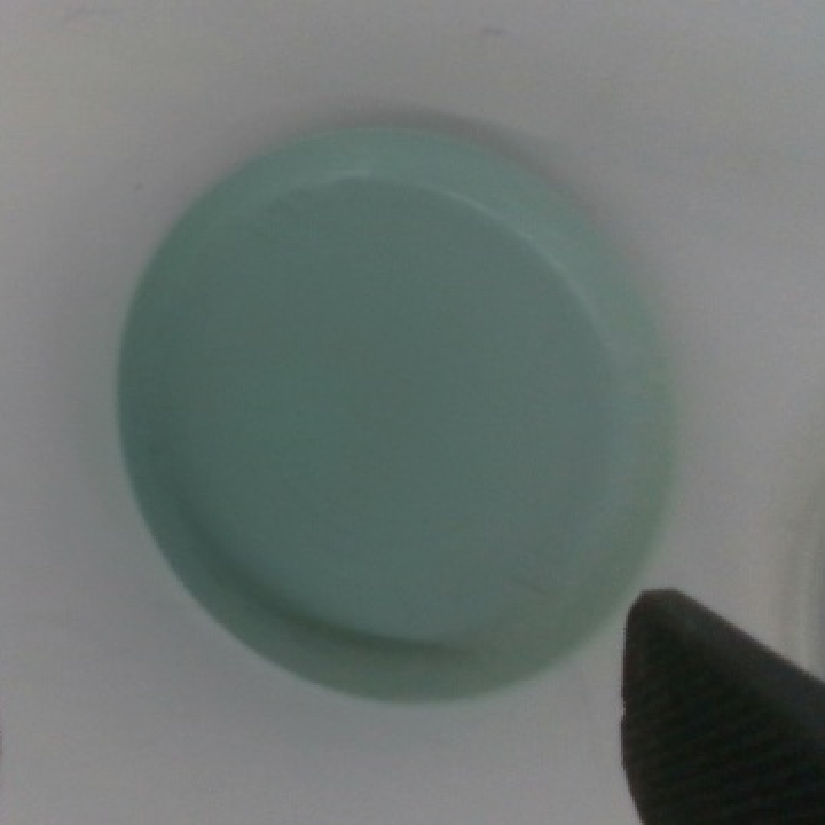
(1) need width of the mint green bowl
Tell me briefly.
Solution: Edge to edge, the mint green bowl spans 0.194m.
